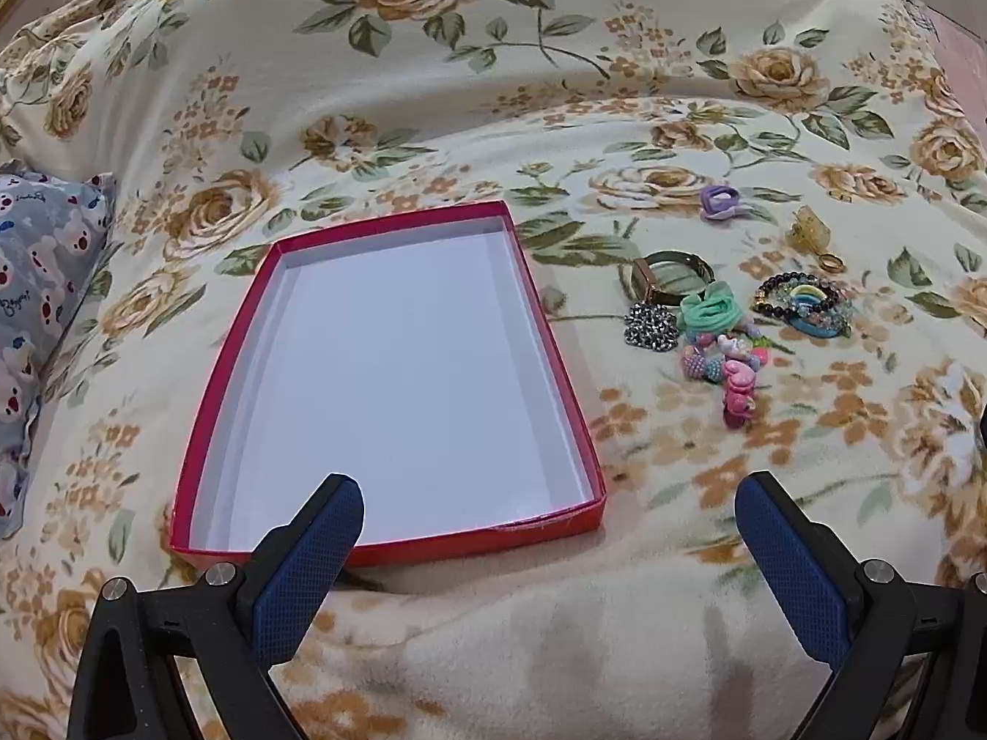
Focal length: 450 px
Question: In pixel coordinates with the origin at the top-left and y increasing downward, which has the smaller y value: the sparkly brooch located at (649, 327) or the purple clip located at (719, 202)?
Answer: The purple clip.

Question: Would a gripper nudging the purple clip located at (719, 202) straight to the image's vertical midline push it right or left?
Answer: Left.

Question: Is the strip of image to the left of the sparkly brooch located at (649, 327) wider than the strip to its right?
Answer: Yes.

